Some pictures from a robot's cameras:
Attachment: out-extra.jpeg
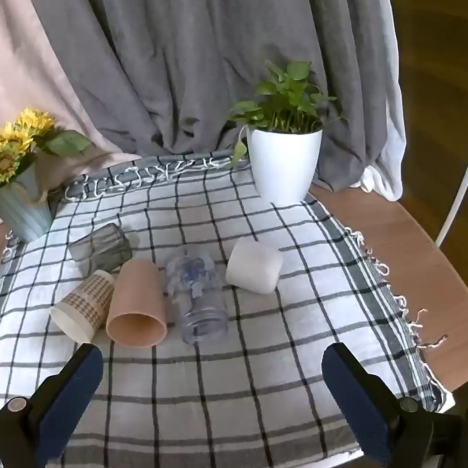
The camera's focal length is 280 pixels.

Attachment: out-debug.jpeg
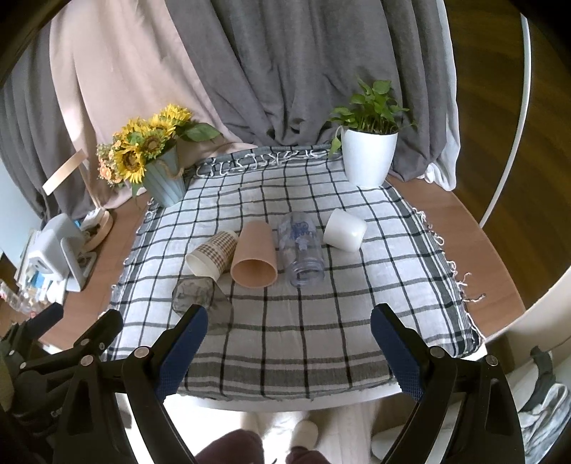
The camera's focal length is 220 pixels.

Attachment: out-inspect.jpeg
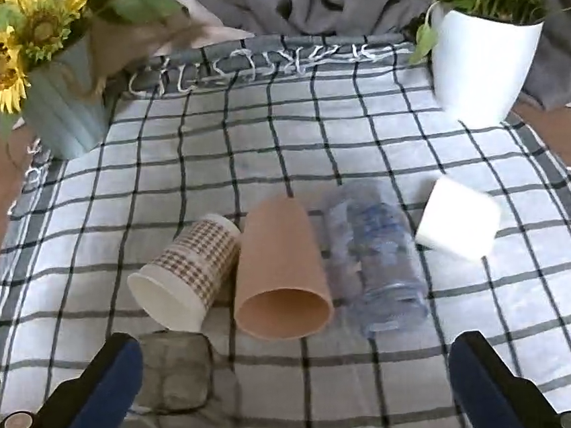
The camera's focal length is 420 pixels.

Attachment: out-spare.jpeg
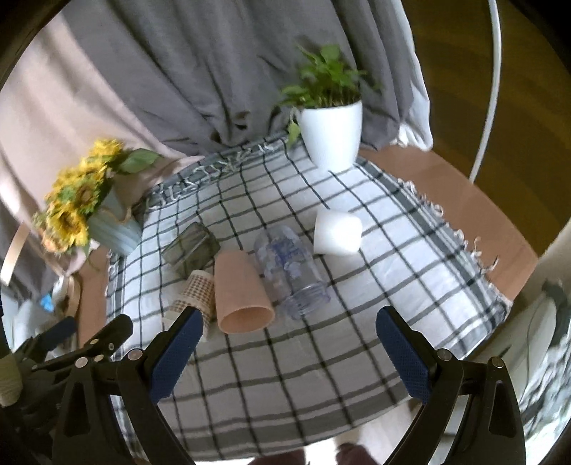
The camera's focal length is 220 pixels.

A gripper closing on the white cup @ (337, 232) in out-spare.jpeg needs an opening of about 6.6 centimeters.
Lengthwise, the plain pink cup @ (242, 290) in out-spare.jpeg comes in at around 11.8 centimeters.
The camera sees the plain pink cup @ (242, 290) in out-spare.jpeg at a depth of 26.1 centimeters.
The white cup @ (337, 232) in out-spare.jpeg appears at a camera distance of 29.3 centimeters.
